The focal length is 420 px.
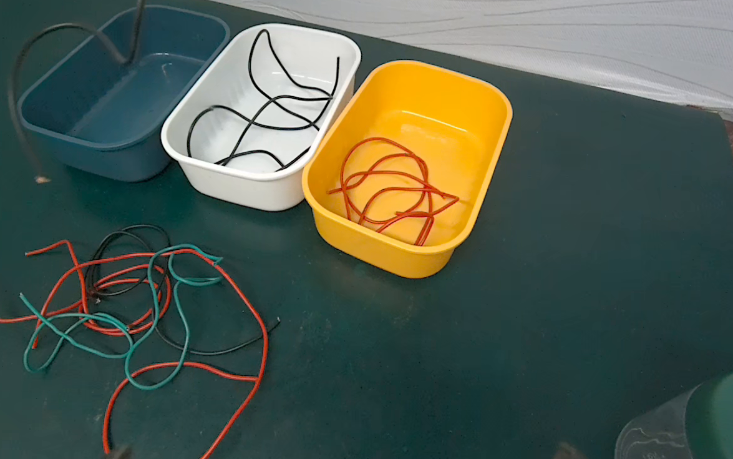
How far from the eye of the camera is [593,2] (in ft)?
1.842

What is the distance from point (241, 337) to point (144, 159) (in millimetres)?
210

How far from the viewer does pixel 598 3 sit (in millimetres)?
560

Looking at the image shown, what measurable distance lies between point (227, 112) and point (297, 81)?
0.351ft

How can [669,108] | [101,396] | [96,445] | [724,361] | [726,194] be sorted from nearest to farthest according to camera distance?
1. [96,445]
2. [101,396]
3. [724,361]
4. [726,194]
5. [669,108]

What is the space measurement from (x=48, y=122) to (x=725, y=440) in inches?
25.12

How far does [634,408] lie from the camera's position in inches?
13.90

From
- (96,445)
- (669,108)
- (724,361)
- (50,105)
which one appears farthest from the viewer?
(669,108)

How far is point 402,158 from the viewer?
0.498m

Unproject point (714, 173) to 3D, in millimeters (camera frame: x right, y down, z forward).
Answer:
(402, -61, 515)

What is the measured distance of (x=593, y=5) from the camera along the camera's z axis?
1.847ft

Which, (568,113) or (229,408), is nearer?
(229,408)

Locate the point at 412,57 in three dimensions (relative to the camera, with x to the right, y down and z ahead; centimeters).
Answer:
(6.5, -23.6, 62.7)

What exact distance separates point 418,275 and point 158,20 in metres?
0.478

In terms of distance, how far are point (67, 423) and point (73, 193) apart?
0.239 m

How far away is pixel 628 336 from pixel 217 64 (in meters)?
0.500

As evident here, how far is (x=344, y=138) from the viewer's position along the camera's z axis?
45.8 cm

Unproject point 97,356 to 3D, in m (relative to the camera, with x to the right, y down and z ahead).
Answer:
(-0.232, 0.102, 0.347)

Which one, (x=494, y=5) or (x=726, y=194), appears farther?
(x=494, y=5)

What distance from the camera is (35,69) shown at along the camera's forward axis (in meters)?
0.569

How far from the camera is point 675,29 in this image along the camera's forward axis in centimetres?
55.8

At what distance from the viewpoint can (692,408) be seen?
259mm

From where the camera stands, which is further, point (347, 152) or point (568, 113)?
point (568, 113)
